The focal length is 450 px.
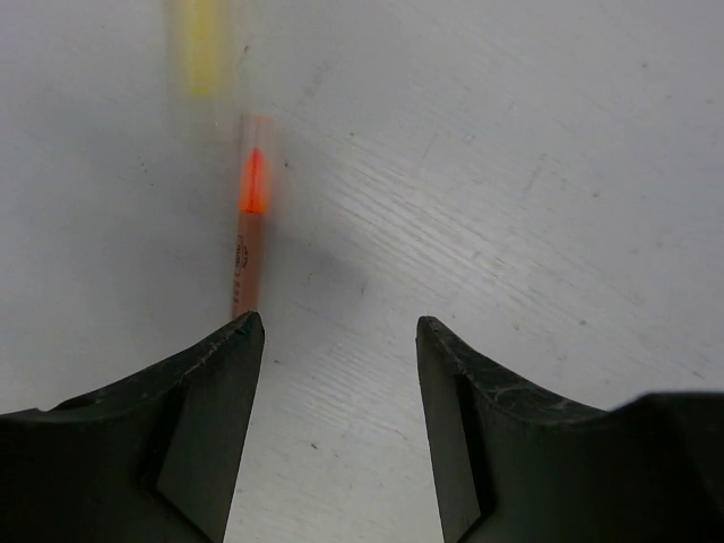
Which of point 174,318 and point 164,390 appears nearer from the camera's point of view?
point 164,390

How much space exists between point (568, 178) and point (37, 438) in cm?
21.6

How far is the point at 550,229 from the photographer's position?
209 millimetres

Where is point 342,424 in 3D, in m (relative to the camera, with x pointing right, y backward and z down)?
(-0.006, -0.216, 0.073)

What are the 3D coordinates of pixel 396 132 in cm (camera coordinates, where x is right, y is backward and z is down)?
(1.9, -19.5, -6.3)

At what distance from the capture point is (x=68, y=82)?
0.587 ft

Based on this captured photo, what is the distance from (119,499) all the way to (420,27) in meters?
0.195

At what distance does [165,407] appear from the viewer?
7.8 cm

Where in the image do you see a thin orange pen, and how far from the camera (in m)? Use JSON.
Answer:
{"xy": [246, 232], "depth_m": 0.196}

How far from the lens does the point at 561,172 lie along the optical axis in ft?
0.670

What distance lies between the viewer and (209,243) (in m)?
0.196

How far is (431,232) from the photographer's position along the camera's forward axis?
0.204 m

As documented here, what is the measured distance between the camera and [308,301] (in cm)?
20.4

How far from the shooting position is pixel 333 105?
190 mm

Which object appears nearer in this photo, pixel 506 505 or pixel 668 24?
pixel 506 505

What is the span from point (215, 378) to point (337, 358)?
111mm

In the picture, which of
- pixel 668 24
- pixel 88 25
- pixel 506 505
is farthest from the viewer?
pixel 668 24

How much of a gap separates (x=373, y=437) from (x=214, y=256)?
0.381 ft

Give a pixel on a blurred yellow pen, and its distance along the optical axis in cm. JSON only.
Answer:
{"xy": [201, 46], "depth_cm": 17.9}
